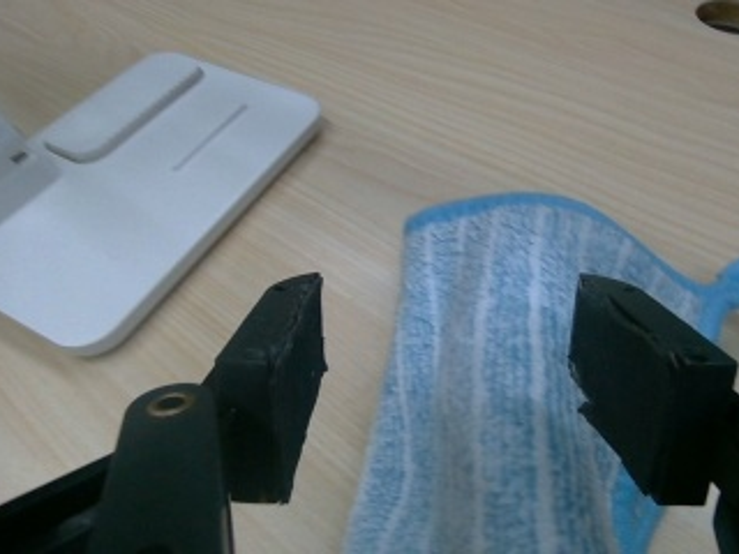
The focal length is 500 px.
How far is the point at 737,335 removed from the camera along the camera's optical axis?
180 mm

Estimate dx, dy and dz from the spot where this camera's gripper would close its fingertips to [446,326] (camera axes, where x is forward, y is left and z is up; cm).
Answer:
(4.2, -0.7, -0.9)

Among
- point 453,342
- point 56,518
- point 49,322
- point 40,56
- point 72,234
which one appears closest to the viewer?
point 56,518

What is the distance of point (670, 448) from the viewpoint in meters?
0.067

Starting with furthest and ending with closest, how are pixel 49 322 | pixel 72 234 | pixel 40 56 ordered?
pixel 40 56 > pixel 72 234 > pixel 49 322

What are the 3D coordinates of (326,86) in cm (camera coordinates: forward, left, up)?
(30.2, 2.5, 11.4)

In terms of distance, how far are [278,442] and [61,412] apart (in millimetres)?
156

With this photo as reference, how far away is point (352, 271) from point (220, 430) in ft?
0.509

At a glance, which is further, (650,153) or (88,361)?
(650,153)

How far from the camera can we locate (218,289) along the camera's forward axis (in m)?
0.217

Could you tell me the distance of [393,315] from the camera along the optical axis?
20.1 centimetres

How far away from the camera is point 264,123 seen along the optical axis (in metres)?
0.265

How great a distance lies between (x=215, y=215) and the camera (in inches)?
8.82

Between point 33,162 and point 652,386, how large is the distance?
271mm

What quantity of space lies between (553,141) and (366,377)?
0.160 metres

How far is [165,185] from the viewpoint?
23.9 cm

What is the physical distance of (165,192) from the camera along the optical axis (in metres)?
0.236

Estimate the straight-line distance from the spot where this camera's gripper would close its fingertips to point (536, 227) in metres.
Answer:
0.059

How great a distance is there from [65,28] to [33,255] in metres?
0.240

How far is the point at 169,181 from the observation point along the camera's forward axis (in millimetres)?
241

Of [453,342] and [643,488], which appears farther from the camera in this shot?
[453,342]

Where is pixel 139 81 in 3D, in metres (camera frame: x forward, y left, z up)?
(0.296, 0.131, 0.112)

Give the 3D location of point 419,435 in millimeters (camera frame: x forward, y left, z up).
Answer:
(145, -15, -46)

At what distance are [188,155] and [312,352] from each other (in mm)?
195

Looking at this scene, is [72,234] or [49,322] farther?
[72,234]

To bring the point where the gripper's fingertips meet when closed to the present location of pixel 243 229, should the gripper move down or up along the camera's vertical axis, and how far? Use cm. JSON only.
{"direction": "up", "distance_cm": 2.8}

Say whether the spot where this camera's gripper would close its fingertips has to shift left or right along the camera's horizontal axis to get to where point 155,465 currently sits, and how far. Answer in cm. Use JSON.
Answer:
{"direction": "left", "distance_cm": 3.9}
